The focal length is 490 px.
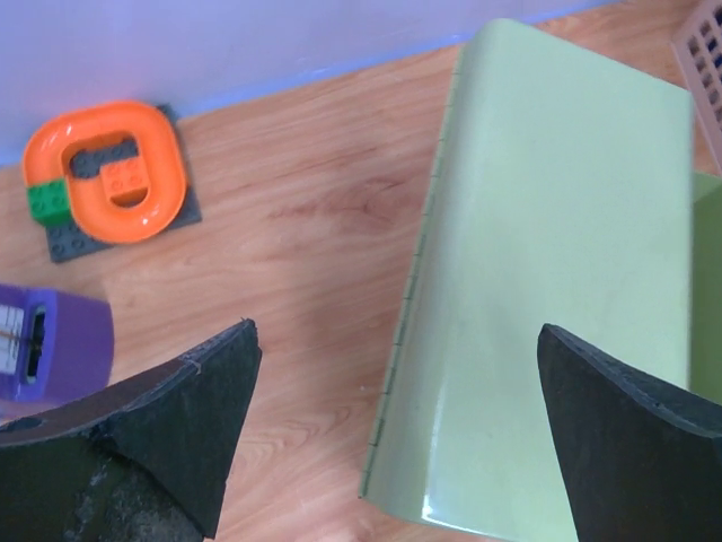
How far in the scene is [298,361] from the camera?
1.372 ft

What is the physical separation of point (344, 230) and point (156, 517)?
377 millimetres

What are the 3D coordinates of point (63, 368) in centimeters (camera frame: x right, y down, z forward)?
(-21.2, 7.0, 36.5)

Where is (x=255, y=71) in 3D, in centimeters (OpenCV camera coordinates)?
(-10.2, -19.4, 48.5)

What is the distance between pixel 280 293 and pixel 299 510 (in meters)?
0.178

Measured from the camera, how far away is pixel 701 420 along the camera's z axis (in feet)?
0.242

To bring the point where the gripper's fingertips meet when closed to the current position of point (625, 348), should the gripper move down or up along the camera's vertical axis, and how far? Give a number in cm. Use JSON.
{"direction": "down", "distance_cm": 2.0}

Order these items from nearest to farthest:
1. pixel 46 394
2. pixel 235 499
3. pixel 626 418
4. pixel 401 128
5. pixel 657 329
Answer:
pixel 626 418 < pixel 657 329 < pixel 46 394 < pixel 235 499 < pixel 401 128

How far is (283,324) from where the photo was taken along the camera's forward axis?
42.9cm

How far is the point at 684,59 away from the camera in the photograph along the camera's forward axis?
51.4 cm

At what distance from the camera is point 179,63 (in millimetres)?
451

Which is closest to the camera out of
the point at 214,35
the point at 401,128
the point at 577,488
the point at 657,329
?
the point at 577,488

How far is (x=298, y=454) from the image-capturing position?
394 mm

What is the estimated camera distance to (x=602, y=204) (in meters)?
0.256

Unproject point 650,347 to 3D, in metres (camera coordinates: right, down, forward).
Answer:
(0.147, 0.039, 0.235)

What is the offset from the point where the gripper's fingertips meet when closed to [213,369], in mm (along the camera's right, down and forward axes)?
(-45, 4, -34)

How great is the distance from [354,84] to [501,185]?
310mm

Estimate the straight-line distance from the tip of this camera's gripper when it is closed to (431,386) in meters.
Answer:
0.077

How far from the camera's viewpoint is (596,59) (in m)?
0.283

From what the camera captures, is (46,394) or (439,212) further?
(46,394)

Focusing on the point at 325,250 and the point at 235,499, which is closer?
the point at 235,499

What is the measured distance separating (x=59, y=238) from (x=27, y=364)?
13.2cm

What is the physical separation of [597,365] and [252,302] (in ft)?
1.191

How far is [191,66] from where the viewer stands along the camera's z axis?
17.94 inches

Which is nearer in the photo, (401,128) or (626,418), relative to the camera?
(626,418)

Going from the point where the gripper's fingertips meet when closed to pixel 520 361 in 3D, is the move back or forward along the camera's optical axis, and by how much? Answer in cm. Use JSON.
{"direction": "forward", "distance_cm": 7.4}

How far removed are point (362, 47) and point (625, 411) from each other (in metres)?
0.484
